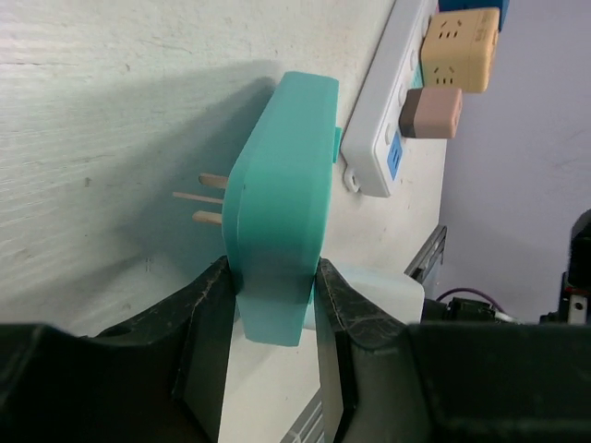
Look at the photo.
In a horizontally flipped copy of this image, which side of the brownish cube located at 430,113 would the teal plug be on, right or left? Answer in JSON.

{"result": "right"}

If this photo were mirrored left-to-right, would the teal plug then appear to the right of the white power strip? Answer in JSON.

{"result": "yes"}

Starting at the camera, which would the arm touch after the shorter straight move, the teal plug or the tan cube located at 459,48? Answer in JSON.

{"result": "the teal plug"}

